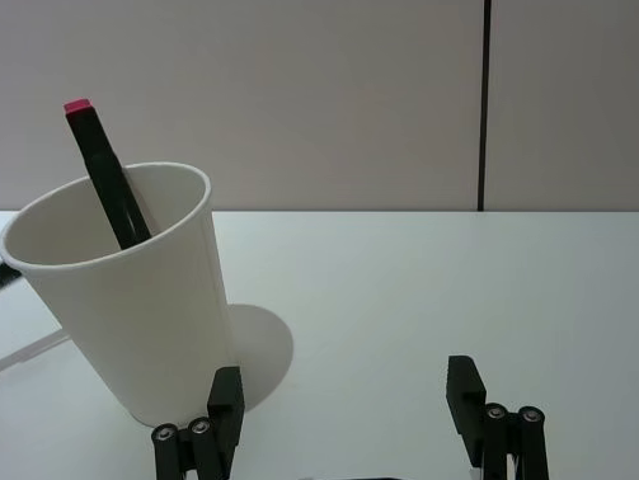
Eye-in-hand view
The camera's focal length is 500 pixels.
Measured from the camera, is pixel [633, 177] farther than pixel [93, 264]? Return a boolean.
True
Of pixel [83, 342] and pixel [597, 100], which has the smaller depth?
pixel [83, 342]
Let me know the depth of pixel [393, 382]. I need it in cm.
28.6
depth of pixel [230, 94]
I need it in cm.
38.1
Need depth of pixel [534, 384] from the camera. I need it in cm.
27.5
